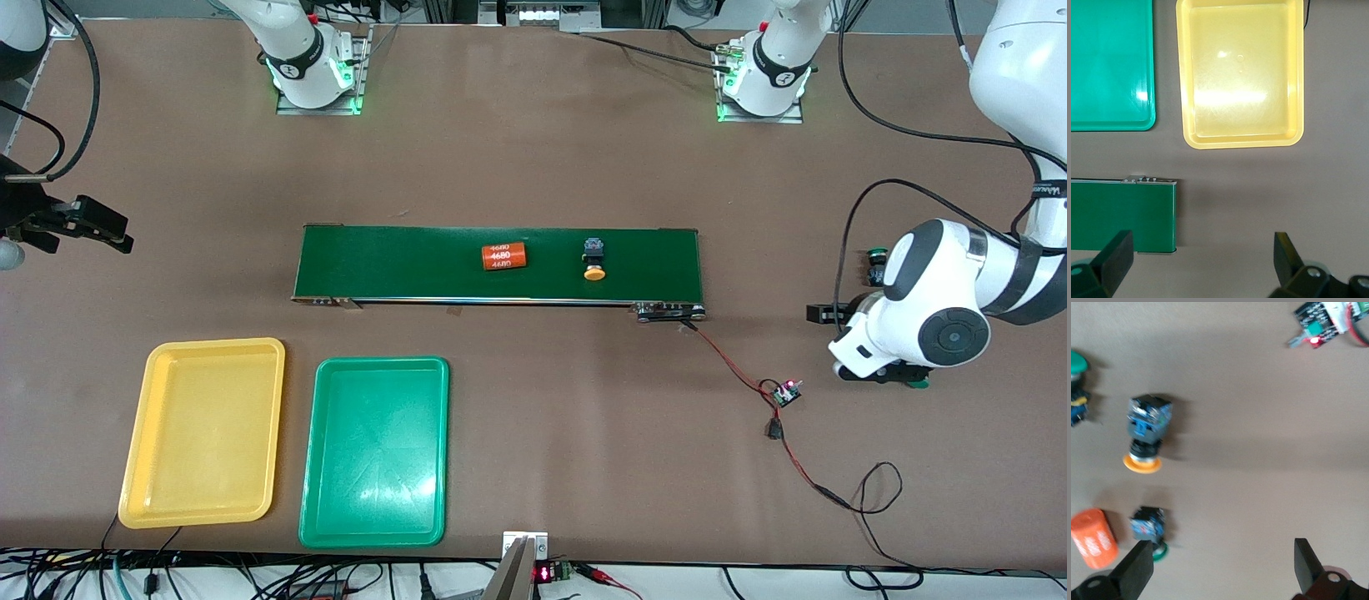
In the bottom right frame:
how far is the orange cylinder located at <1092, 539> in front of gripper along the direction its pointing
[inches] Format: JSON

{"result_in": 6.7}

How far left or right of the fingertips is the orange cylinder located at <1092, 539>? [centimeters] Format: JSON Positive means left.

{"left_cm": 20.1}

